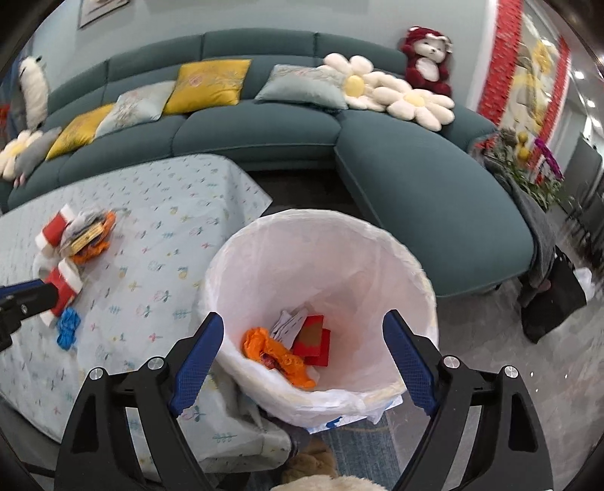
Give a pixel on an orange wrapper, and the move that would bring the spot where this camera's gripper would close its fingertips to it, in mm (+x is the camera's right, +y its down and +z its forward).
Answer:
(276, 353), offset (-44, 120, 216)

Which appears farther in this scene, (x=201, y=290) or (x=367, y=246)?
(x=367, y=246)

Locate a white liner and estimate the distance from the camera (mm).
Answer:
[321, 302], 423 mm

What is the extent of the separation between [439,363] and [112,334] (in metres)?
0.295

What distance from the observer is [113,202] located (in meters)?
0.342

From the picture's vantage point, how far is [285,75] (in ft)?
3.007

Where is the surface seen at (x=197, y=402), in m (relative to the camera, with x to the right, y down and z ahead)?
(-0.094, 0.131, 0.162)

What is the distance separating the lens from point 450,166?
0.652m

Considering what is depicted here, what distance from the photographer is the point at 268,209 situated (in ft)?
3.432

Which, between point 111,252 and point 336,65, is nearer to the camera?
point 111,252

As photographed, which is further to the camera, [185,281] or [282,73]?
[282,73]

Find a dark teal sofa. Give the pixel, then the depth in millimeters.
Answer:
(264, 125), 819 millimeters

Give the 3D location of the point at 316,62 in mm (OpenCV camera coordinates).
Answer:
(81, -1199, 1105)

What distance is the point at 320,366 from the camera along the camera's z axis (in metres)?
0.399

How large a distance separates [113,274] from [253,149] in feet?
2.470

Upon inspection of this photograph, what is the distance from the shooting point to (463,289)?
44.3 cm

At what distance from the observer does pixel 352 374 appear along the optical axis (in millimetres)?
327

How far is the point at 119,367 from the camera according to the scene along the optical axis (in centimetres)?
16.5

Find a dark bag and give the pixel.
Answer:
(551, 298)

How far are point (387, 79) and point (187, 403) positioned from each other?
63.36 inches

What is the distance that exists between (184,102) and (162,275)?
1.067 meters
